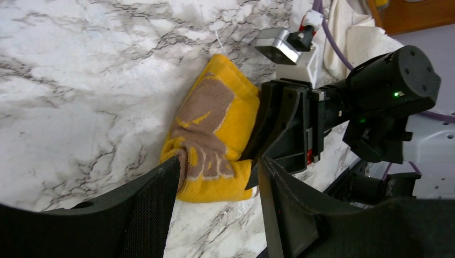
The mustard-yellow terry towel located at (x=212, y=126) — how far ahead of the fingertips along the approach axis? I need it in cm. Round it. about 8 centimeters
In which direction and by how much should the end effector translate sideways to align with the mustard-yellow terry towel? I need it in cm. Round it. left 1 centimeter
